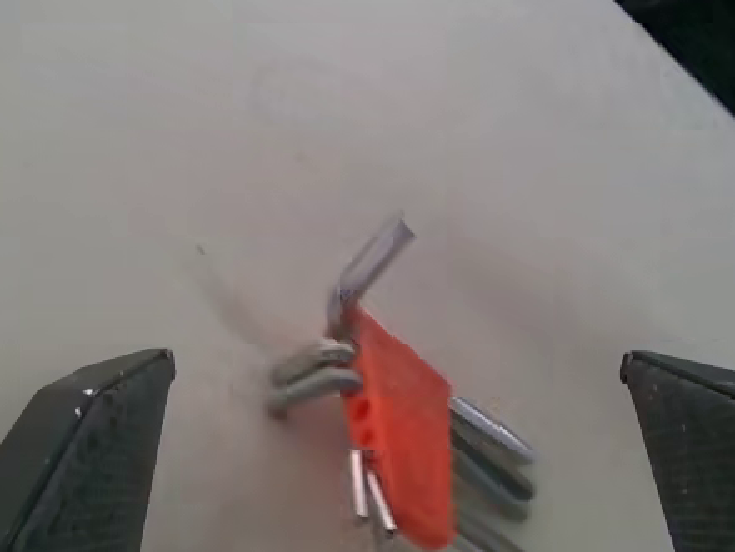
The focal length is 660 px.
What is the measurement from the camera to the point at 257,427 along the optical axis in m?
0.121

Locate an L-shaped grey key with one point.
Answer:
[364, 264]

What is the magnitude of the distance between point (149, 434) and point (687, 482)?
2.79 inches

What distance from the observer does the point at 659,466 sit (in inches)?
3.64

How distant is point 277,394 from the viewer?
0.420 feet

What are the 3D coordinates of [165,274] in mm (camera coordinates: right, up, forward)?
(-41, 0, 132)

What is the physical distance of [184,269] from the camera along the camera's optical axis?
136 mm

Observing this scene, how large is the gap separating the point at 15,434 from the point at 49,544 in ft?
0.041

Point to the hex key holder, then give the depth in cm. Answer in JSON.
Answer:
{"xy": [404, 429], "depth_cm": 11.4}

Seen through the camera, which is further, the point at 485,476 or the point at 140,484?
the point at 485,476

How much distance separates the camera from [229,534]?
99 mm

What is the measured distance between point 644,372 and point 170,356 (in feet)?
0.229

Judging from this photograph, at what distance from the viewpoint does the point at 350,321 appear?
0.142 metres

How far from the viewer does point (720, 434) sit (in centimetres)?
7.7

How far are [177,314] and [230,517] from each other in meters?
0.043

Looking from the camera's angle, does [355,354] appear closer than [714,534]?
No

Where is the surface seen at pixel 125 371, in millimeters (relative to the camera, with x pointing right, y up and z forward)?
(-30, -12, 81)

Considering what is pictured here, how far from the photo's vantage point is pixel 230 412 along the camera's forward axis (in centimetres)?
11.9
